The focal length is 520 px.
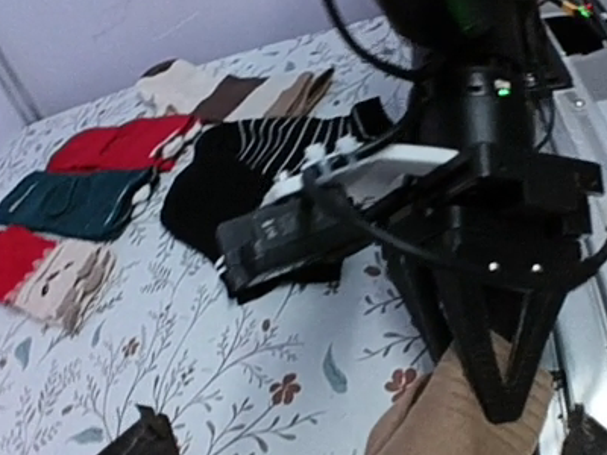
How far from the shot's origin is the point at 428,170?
197 mm

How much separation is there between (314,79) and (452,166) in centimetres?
33.6

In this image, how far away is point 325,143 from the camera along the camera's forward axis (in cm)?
40.9

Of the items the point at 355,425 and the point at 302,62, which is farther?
the point at 302,62

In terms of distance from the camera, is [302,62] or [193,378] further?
[302,62]

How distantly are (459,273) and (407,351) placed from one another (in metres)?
0.087

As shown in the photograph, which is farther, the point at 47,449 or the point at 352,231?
the point at 47,449

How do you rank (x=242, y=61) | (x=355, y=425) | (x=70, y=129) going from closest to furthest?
(x=355, y=425)
(x=242, y=61)
(x=70, y=129)

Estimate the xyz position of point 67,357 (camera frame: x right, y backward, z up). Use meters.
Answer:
(-0.172, -0.344, -0.095)

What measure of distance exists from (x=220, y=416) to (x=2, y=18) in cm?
78.7

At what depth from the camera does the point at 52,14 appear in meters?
0.707

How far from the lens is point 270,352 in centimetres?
28.7

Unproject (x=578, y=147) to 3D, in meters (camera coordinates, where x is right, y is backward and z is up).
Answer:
(0.181, -0.305, 0.051)

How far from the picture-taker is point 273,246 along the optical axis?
176 mm

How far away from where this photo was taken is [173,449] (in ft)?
0.332

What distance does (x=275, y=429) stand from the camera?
250 millimetres

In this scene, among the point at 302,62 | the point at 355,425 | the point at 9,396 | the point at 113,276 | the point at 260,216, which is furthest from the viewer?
the point at 302,62

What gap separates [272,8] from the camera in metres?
0.653

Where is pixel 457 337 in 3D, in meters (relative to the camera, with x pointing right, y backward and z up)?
(0.058, -0.189, -0.043)

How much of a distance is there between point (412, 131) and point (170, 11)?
1.899 feet

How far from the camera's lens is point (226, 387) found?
27.9 centimetres

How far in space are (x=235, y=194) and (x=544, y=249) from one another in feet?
0.829

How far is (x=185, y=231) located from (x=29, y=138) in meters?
0.506
